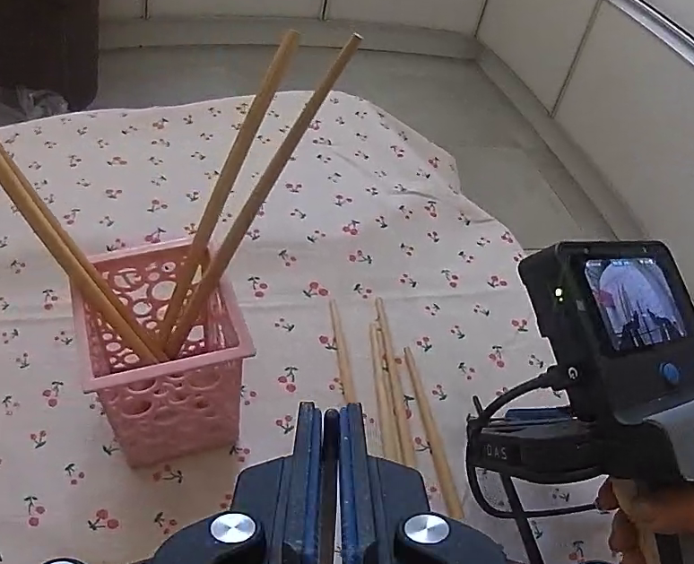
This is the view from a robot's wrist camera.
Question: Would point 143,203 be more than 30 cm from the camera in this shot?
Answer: yes

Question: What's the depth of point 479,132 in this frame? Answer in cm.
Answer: 112.9 cm

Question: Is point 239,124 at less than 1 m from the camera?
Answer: yes

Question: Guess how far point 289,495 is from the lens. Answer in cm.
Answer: 9.0 cm

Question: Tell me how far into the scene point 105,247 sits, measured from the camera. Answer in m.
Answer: 0.378 m

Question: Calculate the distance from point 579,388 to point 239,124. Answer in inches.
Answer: 16.4 in

